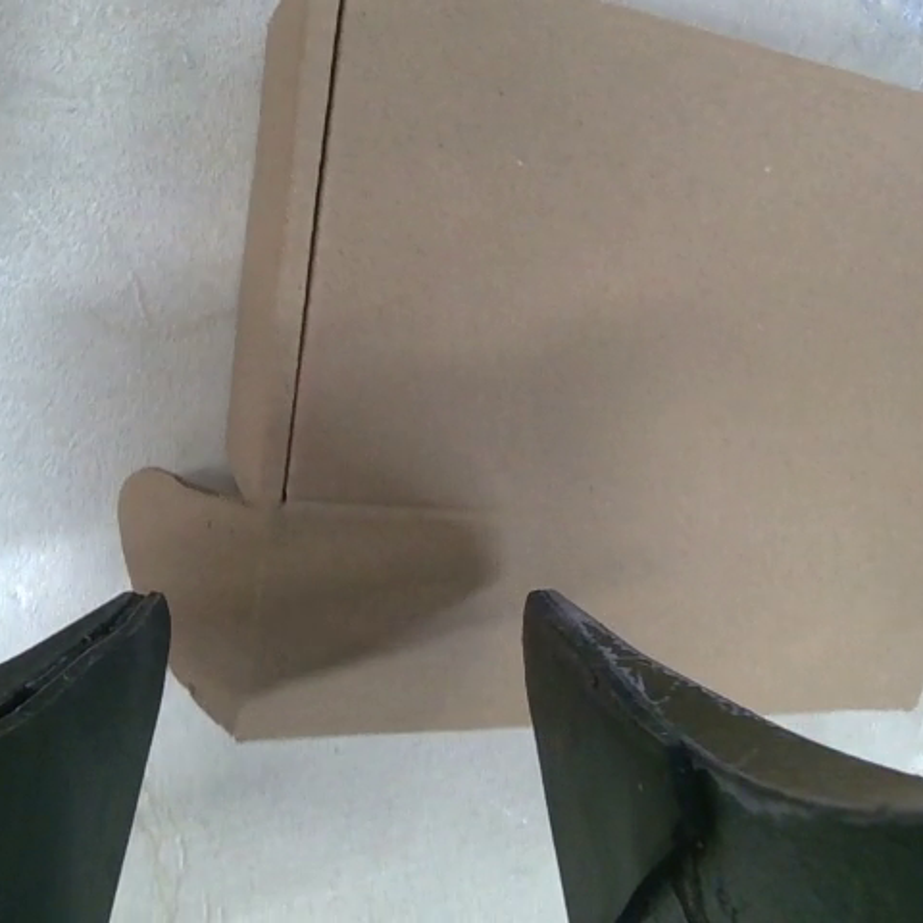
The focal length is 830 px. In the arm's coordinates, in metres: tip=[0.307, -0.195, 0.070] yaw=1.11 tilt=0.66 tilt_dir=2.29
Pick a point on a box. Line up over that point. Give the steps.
Box: pixel (658, 268)
Going straight down, the gripper lands at: (336, 600)
Offset right in the image ≈ 0.062 m
Offset up in the image ≈ 0.060 m
Image right, in the arm's axes = (cos(yaw), sin(yaw)) = (cos(1.11), sin(1.11)) = (0.445, 0.896)
Image up, in the arm's axes = (-sin(yaw), cos(yaw)) = (-0.896, 0.445)
Move = offset right × image right + offset up × image up = 0.062 × (0.445, 0.896) + 0.060 × (-0.896, 0.445) = (-0.026, 0.082) m
Target = tip + move = (0.307, -0.195) + (-0.026, 0.082) = (0.281, -0.113) m
Length of the move = √((-0.026)² + 0.082²) = 0.086 m
Lined up to begin with (within 0.02 m)? 0.086 ≥ 0.02, so no
